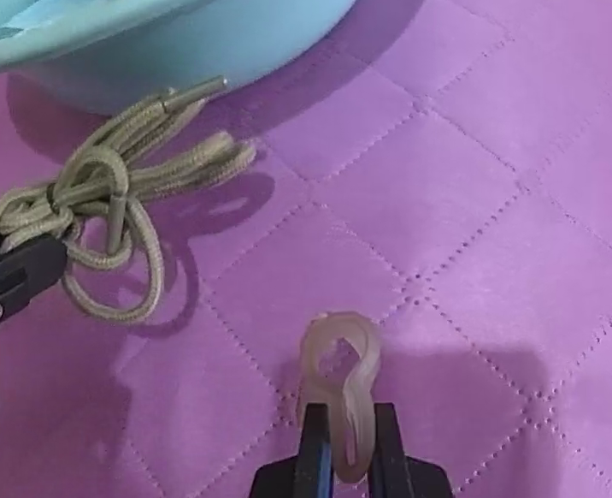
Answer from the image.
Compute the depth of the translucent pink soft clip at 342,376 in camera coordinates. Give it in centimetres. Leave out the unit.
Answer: 11.6
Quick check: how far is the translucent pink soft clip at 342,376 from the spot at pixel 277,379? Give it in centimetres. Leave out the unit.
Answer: 7.1
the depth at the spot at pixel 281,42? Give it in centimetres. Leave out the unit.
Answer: 21.4
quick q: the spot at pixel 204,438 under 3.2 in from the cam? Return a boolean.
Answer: false
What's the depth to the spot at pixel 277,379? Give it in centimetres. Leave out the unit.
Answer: 18.2
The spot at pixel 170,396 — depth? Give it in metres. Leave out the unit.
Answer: 0.190
